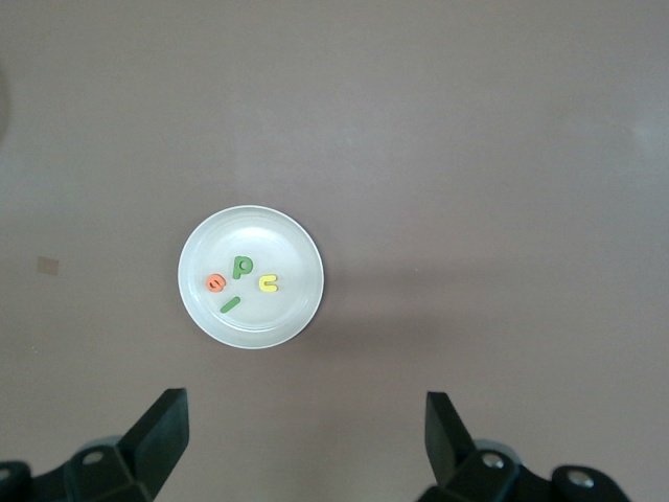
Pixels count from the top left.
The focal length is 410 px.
**How far does the spot at pixel <341, 307> lie from the point of view of this shot? Roughly is fine. Answer in a sentence.**
Its depth is about 0.58 metres.

**From this vantage point, how far off is the spot at pixel <91, 188>? Roughly is fine. Tell me briefly.**
0.56 metres, roughly.

**Give me the depth of the spot at pixel <354, 462>. Roughly is fine. Answer in a sentence.**
I'd say 0.60 metres.

**Looking at this photo, what's the depth of the spot at pixel <254, 21>? Roughly is fine. Answer in a sentence.**
The depth is 0.53 metres.

**Guess how far the spot at pixel <154, 131> is from the lens. Roughly is fine. Tell me briefly.**
Maybe 0.55 metres.

